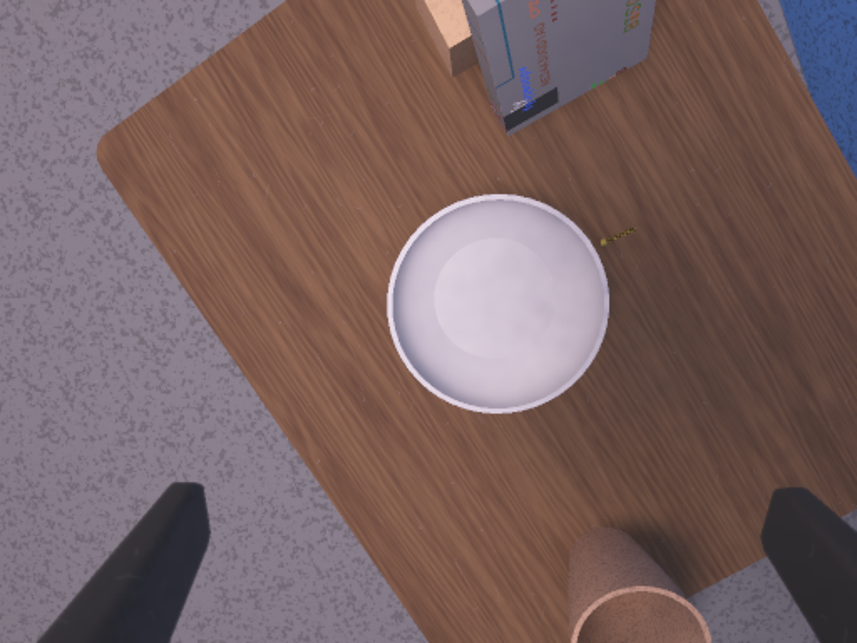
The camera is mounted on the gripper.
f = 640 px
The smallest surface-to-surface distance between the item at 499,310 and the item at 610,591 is 10.2 centimeters.
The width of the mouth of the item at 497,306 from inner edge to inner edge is 12.7 centimeters.
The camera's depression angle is 80 deg.
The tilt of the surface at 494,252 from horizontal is 0 deg.
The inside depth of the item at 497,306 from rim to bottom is 3.6 centimeters.
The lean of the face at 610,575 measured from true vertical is 7 deg.
